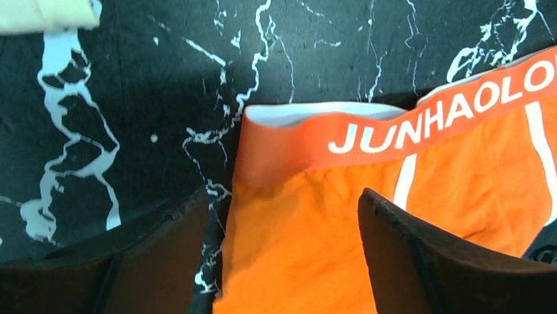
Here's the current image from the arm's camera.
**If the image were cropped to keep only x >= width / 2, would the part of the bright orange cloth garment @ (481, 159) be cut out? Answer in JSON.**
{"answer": "no"}

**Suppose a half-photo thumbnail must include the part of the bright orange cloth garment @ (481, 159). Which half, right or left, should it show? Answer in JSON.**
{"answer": "right"}

